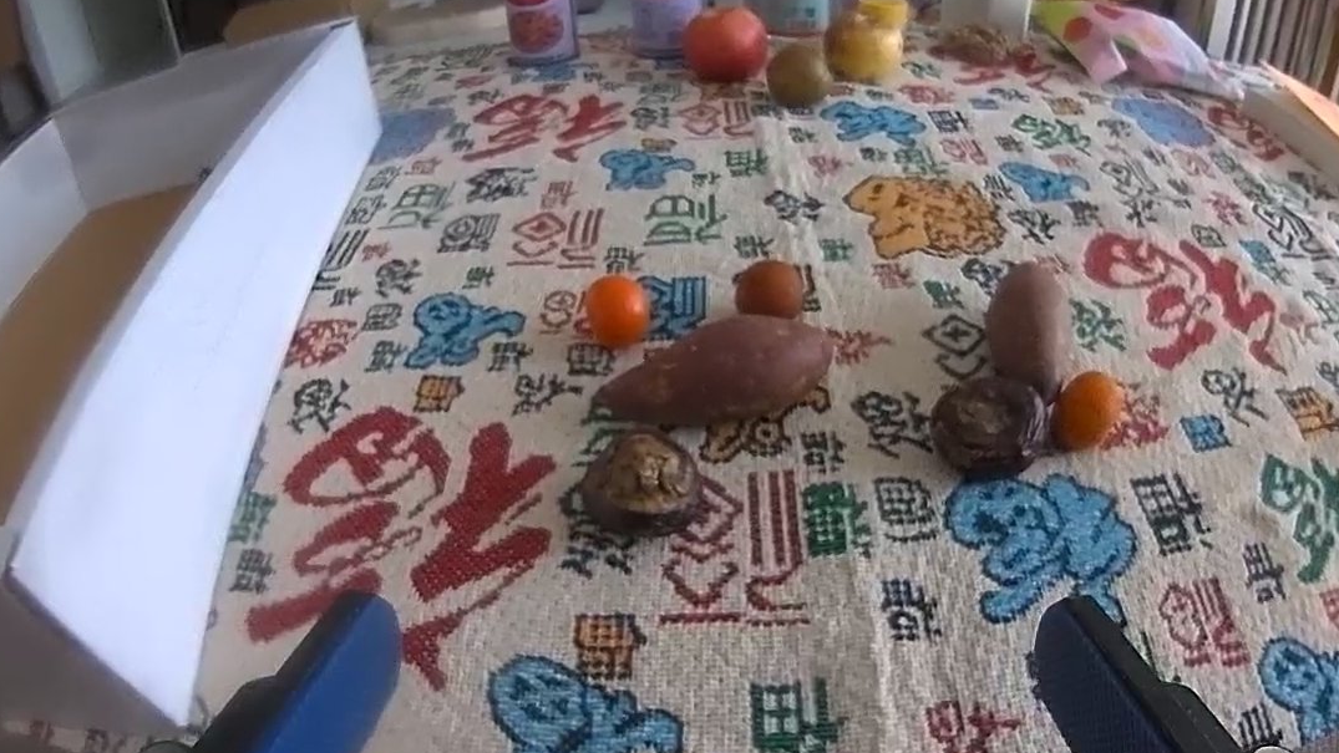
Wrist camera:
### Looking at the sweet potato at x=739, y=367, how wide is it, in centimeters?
3.8 cm

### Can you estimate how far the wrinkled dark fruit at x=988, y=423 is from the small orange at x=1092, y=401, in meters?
0.046 m

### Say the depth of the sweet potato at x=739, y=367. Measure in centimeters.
29.0 cm

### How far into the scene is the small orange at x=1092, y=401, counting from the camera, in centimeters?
27.6 cm

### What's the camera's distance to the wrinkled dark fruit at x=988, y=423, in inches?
10.8 in

